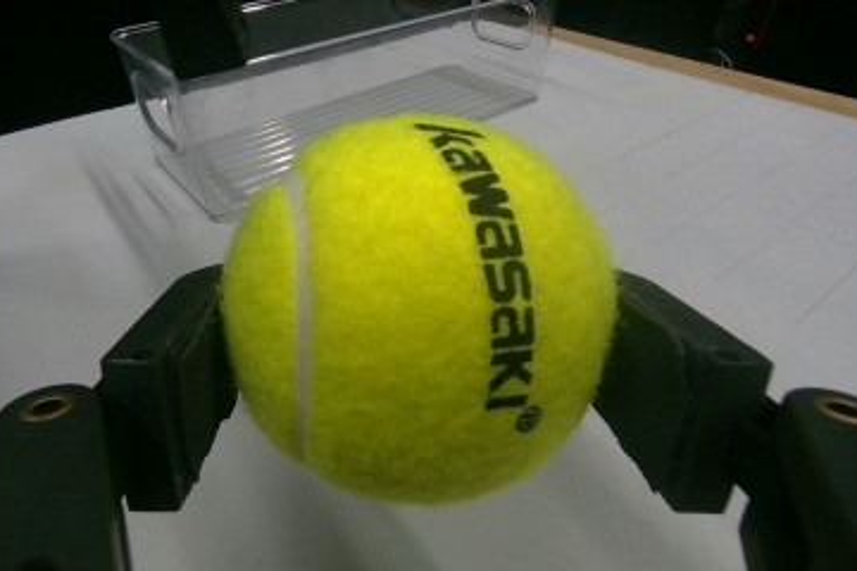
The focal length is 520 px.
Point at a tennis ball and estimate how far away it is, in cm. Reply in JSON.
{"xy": [420, 274], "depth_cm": 6.2}
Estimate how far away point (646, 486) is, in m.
0.148
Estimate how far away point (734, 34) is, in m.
1.469
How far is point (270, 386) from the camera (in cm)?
7.2
